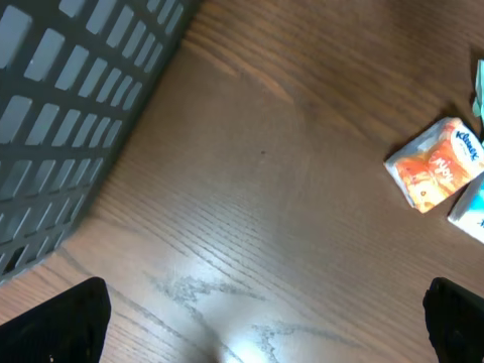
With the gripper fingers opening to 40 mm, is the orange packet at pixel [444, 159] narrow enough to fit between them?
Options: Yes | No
No
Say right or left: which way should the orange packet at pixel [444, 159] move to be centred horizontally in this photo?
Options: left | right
left
